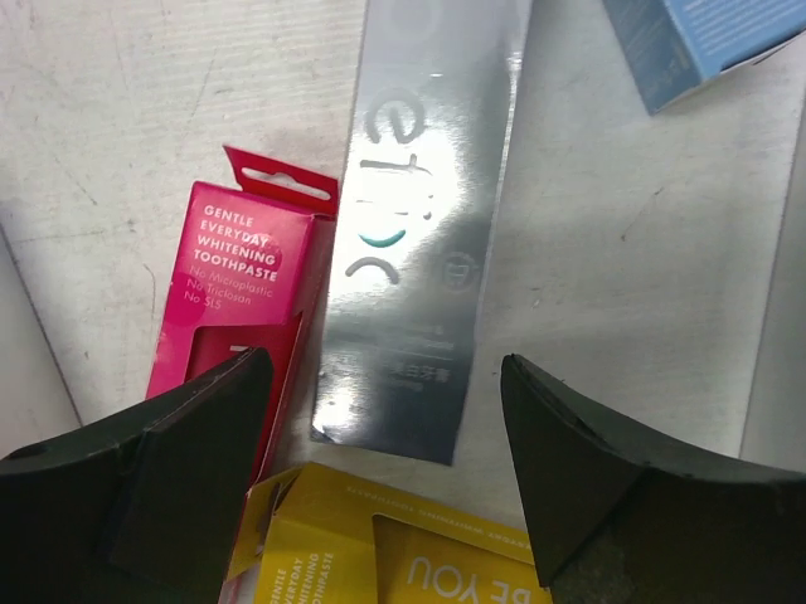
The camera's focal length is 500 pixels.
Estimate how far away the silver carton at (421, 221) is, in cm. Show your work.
Actual size ~ 4.0 cm
Edge pixels: (340, 208), (490, 232)
Apparent size = sqrt((490 - 340)**2 + (232 - 208)**2) = 152 px
Distance = focal length * actual size / apparent size = 500 * 4.0 / 152 = 13.2 cm
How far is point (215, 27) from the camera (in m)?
0.171
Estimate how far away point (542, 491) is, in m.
0.107
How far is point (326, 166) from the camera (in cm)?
17.3
